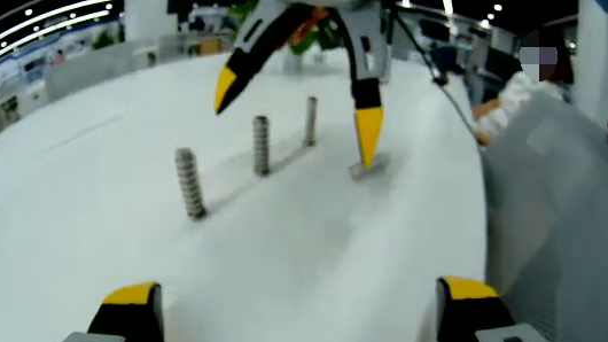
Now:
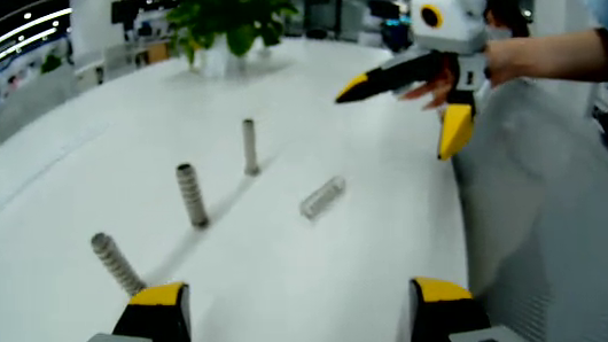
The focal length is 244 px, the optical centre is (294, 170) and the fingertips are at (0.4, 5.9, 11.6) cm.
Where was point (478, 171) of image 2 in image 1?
[506, 193]
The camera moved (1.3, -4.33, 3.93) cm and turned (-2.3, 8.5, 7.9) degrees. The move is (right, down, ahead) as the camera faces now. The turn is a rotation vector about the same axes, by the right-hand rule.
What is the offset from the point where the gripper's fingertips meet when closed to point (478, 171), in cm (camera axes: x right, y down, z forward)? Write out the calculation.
In image 1: (506, 193)
Lens distortion: too large to triangulate
Depth ~ 23.0 cm
Right of the camera ~ 21.9 cm
Down from the camera ~ 0.1 cm
From the fingertips = (right, down, depth) - fingertips = (21.9, 0.1, 23.0) - (0.4, 5.9, 11.6) = (21.5, -5.8, 11.4) cm
Is that point where the fingertips would close? no
